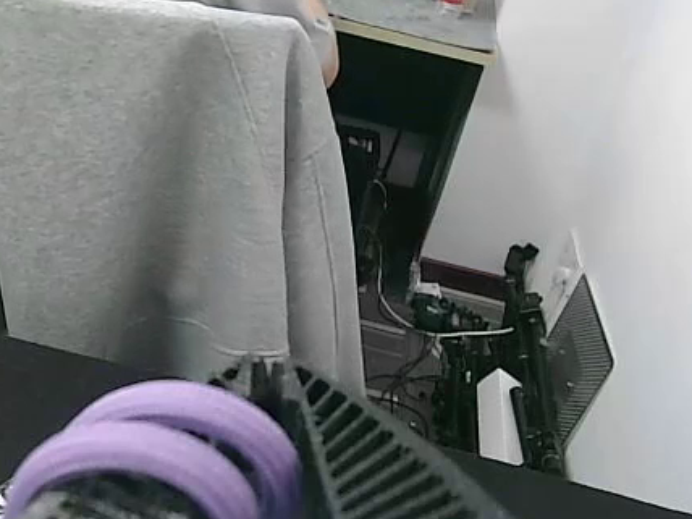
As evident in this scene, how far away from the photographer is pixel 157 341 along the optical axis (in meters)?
0.74

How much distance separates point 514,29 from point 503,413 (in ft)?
2.82

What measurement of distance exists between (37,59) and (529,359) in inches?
45.19

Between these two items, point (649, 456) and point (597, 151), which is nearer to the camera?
point (649, 456)

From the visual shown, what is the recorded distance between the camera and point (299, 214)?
0.68 meters

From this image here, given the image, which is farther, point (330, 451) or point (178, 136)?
point (178, 136)

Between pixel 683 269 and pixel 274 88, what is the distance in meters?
0.75

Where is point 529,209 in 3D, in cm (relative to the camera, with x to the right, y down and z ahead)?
(44.2, -12.1, 178.3)

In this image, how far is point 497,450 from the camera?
125.8cm

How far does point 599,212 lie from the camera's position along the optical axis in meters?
1.49

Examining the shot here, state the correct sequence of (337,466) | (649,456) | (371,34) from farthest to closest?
(371,34) → (649,456) → (337,466)

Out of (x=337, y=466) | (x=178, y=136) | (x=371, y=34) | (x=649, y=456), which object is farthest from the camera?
(x=371, y=34)

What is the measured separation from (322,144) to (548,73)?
1.12m

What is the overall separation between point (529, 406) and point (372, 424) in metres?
1.31

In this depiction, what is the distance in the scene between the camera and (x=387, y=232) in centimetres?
189.1

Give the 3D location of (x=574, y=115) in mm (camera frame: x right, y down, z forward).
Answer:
(505, -319, 1637)

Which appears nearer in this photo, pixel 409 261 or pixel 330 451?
pixel 330 451

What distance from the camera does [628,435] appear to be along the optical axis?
43.90 inches

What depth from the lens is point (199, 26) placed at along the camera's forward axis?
1.897 feet

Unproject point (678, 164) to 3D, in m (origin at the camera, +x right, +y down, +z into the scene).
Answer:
(0.531, -0.153, 1.195)

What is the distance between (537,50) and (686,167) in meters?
0.58

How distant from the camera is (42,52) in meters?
0.57

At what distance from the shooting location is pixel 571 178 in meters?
1.71
